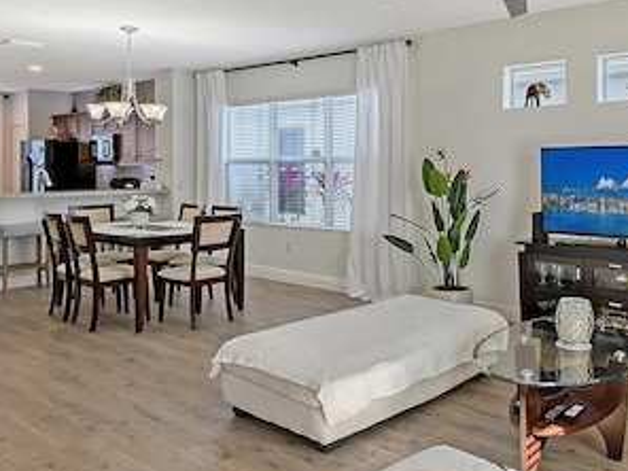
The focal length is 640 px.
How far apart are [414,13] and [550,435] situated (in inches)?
140

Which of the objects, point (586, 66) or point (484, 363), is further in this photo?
point (586, 66)

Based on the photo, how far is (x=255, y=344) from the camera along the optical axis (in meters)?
3.42

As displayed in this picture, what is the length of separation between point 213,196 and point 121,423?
5116 mm

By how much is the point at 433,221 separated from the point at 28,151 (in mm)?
7455

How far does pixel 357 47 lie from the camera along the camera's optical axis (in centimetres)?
635

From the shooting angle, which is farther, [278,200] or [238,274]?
[278,200]

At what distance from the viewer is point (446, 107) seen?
574cm

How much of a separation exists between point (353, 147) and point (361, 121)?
44 cm

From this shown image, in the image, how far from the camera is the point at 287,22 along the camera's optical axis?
5.38 meters

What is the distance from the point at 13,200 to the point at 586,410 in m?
6.61

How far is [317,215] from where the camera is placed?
731cm

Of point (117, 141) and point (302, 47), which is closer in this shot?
point (302, 47)

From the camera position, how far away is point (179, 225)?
21.4ft

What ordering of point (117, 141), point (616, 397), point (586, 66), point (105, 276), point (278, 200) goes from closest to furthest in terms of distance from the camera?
point (616, 397) < point (586, 66) < point (105, 276) < point (278, 200) < point (117, 141)

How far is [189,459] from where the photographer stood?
3116 millimetres

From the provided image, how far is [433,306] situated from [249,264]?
431 cm

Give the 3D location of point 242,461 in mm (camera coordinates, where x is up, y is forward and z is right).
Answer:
(-1011, 3072, -301)

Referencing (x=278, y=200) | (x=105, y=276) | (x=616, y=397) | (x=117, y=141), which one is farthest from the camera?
(x=117, y=141)

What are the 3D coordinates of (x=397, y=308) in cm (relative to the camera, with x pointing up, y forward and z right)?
(-45, 403, 54)

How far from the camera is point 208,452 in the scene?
317 centimetres

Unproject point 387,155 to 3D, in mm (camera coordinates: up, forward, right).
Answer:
(795, 6214, 741)

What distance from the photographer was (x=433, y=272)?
600cm
